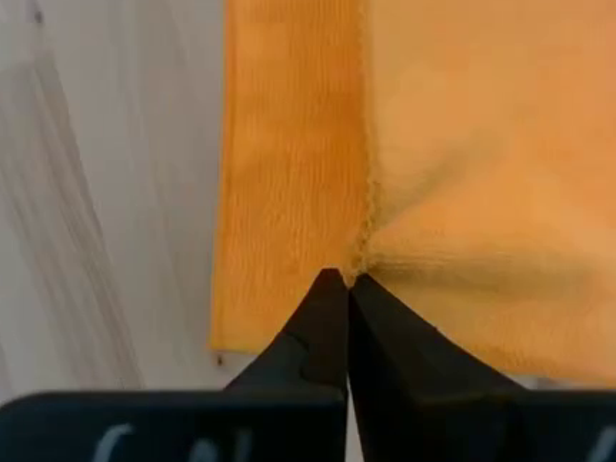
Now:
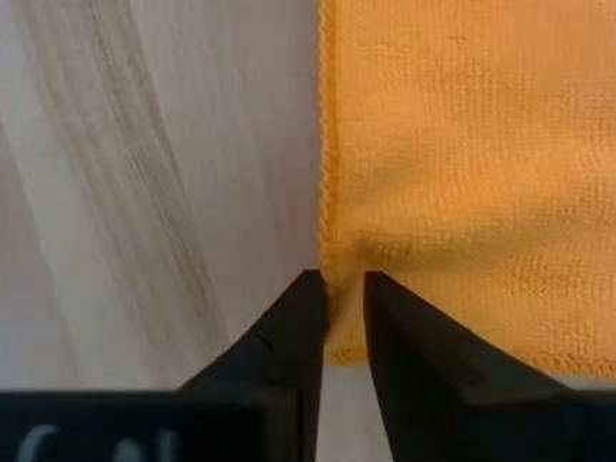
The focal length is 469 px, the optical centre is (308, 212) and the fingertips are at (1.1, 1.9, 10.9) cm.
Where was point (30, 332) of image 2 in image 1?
out of view
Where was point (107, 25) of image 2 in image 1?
[50, 124]
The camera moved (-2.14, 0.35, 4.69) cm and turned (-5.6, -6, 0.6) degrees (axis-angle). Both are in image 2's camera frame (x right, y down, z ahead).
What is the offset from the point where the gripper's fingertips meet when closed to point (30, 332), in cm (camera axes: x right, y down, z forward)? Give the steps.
Match in image 1: out of view, so can't triangulate
Estimated depth ≈ 13.9 cm
Right of the camera = (x − centre x) × depth ÷ focal length = (30 − 308) × 13.9 ÷ 469 = -8.2 cm
Down from the camera = (y − centre y) × depth ÷ focal length = (332 − 212) × 13.9 ÷ 469 = 3.6 cm
Offset = (right, down, depth) − fingertips = (-8.2, 3.6, 13.9) − (1.1, 1.9, 10.9) = (-9.3, 1.7, 3.0) cm
Between the fingers? no
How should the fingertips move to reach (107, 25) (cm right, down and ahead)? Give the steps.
Match in image 1: (50, 124)
Lens distortion: small
Corrected for the turn = (50, 124) rotated by (5.6, 6, -0.6) degrees = (105, 84)
Disparity in y = 84 − 25 = 59 px
Pixels from centre = 84 − 212 = -128 px
Depth = (focal length × move down − pixels from centre × move ahead) ÷ disparity = (469 × 0.35 − (-128) × 4.69) ÷ 59 = (164.15 − (-600.32)) ÷ 59 = 764.47 ÷ 59 = 13.0 cm
Right of the camera = (x − centre x) × depth ÷ focal length = (107 − 308) × 13.0 ÷ 469 = -5.6 cm
Down from the camera = (y − centre y) × depth ÷ focal length = (25 − 212) × 13.0 ÷ 469 = -5.2 cm
Offset = (right, down, depth) − fingertips = (-5.6, -5.2, 13.0) − (1.1, 1.9, 10.9) = (-6.7, -7.1, 2.1) cm
Between the fingers? no
